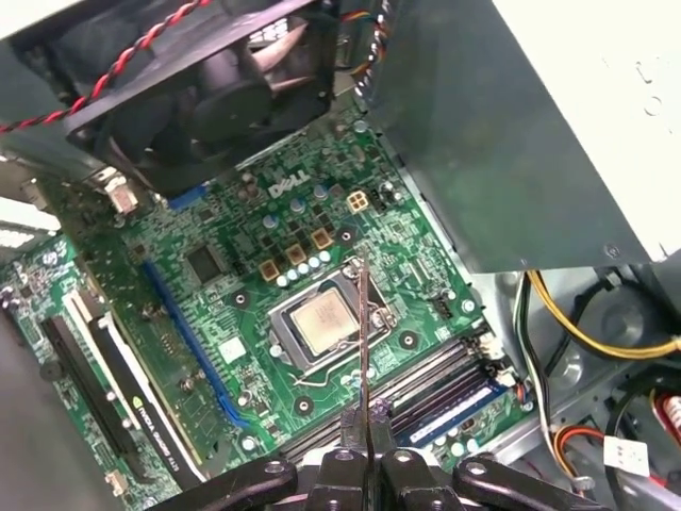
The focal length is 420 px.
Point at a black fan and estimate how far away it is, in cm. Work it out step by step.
Position in the image: (214, 100)
Endpoints: (101, 159), (337, 27)
Apparent size = sqrt((337 - 101)**2 + (159 - 27)**2) = 270 px
Actual size ~ 9.1 cm
Distance = focal length * actual size / apparent size = 420 * 9.1 / 270 = 14.2 cm
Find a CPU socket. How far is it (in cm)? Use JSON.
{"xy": [315, 325], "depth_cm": 25.2}
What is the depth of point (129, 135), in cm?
15.1
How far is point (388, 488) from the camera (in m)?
0.094
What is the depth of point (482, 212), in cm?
21.3
